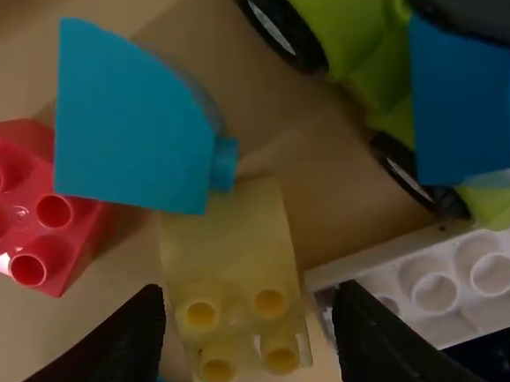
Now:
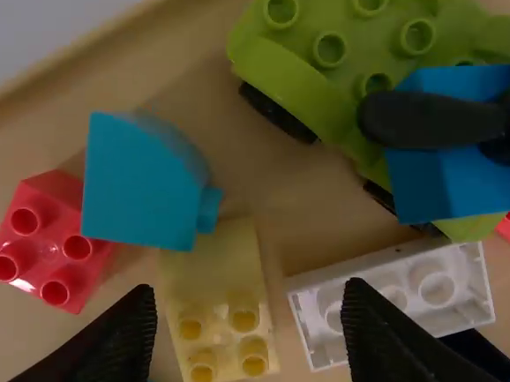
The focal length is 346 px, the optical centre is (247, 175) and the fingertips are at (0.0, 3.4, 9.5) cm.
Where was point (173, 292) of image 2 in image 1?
[180, 269]
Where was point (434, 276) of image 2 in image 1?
[489, 258]
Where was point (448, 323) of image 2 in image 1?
[507, 314]
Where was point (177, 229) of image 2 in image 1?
[185, 186]
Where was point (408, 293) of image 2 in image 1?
[457, 280]
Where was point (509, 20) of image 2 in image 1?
out of view
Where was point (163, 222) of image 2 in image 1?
[164, 175]
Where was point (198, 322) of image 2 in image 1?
[211, 306]
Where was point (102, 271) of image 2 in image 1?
[89, 243]
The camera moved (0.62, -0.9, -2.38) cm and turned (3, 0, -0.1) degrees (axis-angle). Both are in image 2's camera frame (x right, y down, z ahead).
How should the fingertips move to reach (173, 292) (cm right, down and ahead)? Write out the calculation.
Same point in image 1: (180, 269)
Lens distortion: small
Without the rotation = (180, 269) rotated by (-3, 0, 0.1) degrees = (179, 289)
Parallax in x = 179 − 173 = 6 px, too small to triangulate
Depth ≈ 10.7 cm
Right of the camera = (x − centre x) × depth / focal length = (173 − 247) × 10.7 / 346 = -2.3 cm
Down from the camera = (y − centre y) × depth / focal length = (292 − 175) × 10.7 / 346 = 3.6 cm
Offset = (right, down, depth) − fingertips = (-2.3, 3.6, 10.7) − (0.0, 3.4, 9.5) = (-2.3, 0.2, 1.2) cm
Is that point where the fingertips would close? maybe
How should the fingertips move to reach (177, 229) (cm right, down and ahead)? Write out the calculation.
Same point in image 1: (185, 186)
Lens distortion: small
Without the rotation = (185, 186) rotated by (-3, 0, 0.1) degrees = (185, 204)
Parallax in y = 204 − 229 = -25 px
Pixels from centre = 204 − 175 = 29 px
Depth = (focal length × move down − pixels from centre × move ahead) / parallax = (346 × (-0.9) − 29 × (-2.38)) / (-25) = (-311.4 − (-69.02)) / (-25) = -242.38 / (-25) = 9.7 cm
Right of the camera = (x − centre x) × depth / focal length = (177 − 247) × 9.7 / 346 = -2.0 cm
Down from the camera = (y − centre y) × depth / focal length = (229 − 175) × 9.7 / 346 = 1.5 cm
Offset = (right, down, depth) − fingertips = (-2.0, 1.5, 9.7) − (0.0, 3.4, 9.5) = (-2.0, -1.9, 0.2) cm
Is that point where the fingertips would close? maybe
